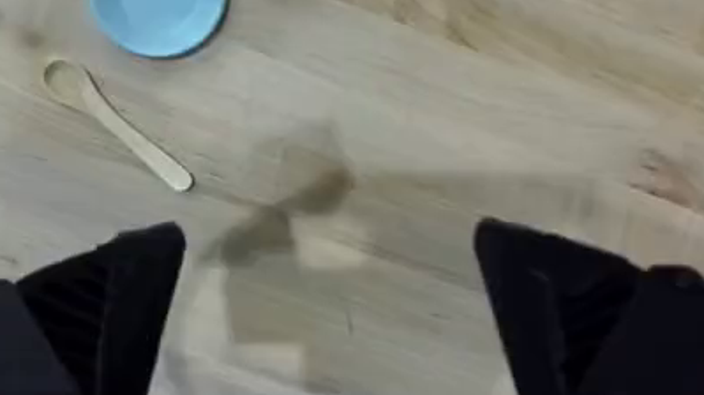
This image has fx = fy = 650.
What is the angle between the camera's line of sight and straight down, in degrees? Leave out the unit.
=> 5
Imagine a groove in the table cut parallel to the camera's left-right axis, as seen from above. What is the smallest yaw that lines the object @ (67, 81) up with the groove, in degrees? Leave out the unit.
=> 45
